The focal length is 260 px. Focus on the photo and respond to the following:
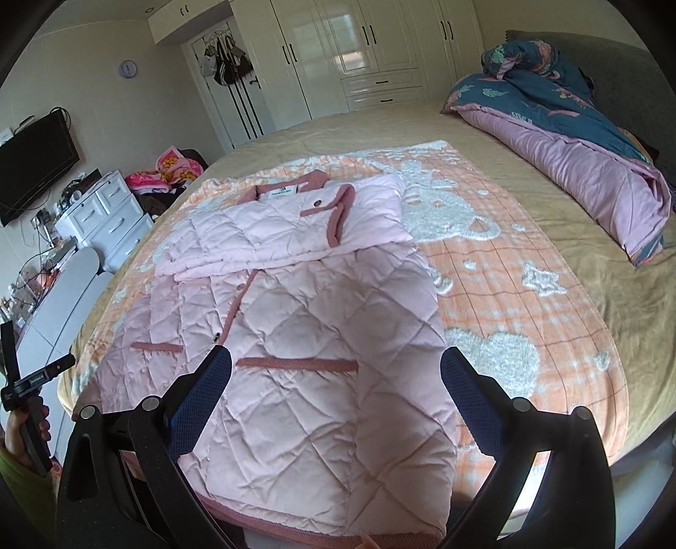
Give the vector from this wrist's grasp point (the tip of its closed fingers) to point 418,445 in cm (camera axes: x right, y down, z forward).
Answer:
(6.3, 9.4, 3.5)

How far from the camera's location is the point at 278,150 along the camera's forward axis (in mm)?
1112

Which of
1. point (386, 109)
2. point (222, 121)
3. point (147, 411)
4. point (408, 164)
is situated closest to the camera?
point (147, 411)

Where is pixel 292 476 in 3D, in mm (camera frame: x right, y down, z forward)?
(-37, 171, 173)

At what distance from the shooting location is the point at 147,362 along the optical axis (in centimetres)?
30.3

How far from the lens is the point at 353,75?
2.00m

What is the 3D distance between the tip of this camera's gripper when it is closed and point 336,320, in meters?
0.16

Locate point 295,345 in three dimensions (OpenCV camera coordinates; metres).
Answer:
(-0.046, 0.077, 0.284)

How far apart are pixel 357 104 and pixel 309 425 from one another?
2783mm

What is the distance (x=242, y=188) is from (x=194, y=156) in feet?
6.14

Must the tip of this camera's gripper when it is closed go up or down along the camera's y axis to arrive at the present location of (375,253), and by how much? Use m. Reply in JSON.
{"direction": "up", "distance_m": 0.069}

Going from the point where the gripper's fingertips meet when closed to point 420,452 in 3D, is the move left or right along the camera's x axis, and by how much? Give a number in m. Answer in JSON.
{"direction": "right", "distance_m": 0.064}

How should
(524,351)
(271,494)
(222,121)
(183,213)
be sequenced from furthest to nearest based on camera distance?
(222,121) > (183,213) > (524,351) > (271,494)

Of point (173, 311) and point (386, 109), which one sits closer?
point (173, 311)

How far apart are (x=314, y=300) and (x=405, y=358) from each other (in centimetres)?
14.4

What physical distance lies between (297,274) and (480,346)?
10.37 inches

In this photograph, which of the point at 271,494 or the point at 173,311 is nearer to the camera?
the point at 271,494

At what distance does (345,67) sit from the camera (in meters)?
1.94

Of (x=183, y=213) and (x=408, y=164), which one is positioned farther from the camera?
(x=183, y=213)

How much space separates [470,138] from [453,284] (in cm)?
71.7

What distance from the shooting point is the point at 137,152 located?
1650mm

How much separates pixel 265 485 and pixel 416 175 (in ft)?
2.08

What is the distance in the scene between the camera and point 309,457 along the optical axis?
184 mm

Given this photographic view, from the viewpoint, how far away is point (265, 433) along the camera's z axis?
0.673 ft

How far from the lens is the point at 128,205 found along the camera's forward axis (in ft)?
4.31

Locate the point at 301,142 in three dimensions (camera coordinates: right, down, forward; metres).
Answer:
(-0.164, -0.652, 1.125)

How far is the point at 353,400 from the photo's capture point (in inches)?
8.69
